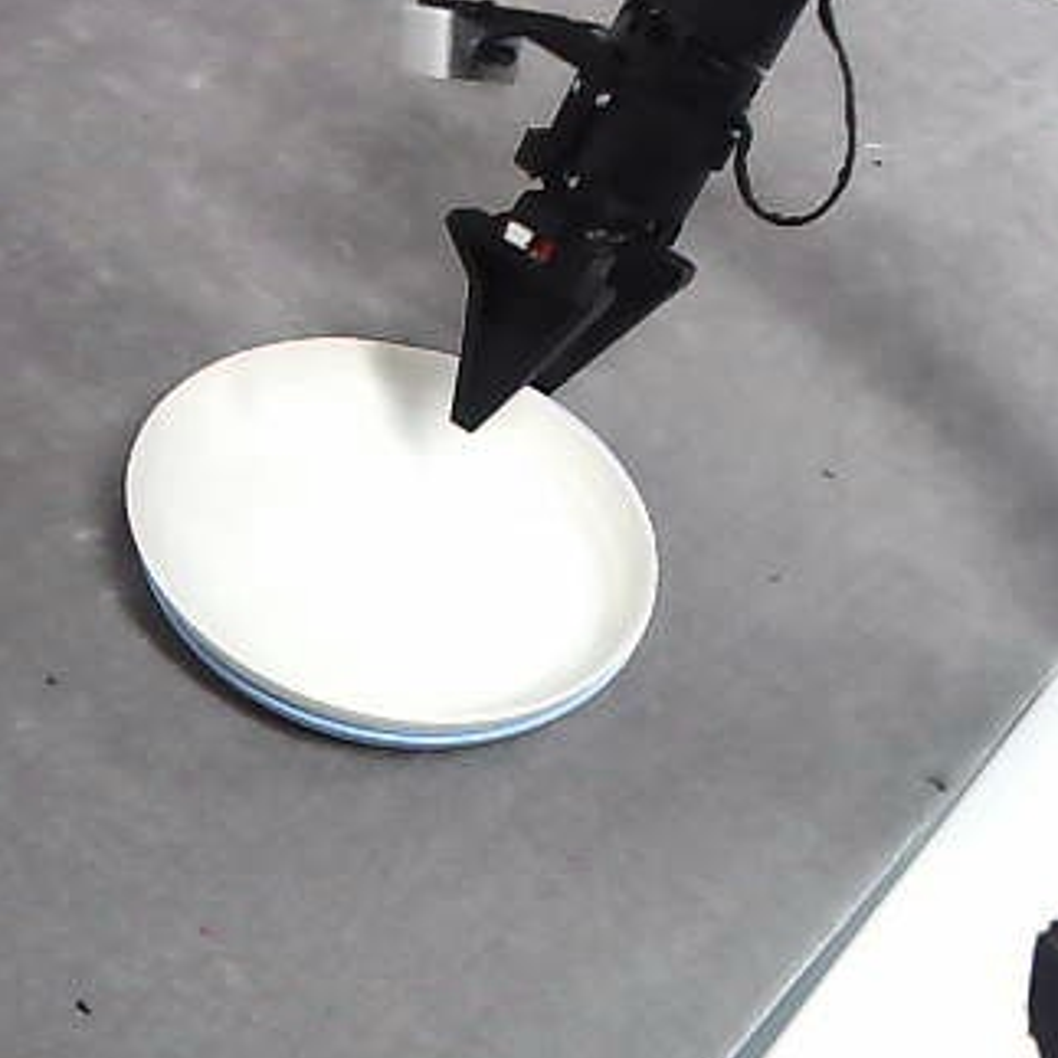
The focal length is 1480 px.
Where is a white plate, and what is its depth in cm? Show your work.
Location: (407, 578)
Edges: (129, 473), (648, 610)
Apparent size = sqrt((648 - 129)^2 + (610 - 473)^2) = 537 px
True size ≈ 20.1 cm
Distance = focal length * true size / apparent size = 1480 * 20.1 / 537 = 55.4 cm
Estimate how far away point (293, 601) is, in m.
0.55
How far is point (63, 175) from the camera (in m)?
0.69
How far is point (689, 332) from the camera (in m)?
0.71
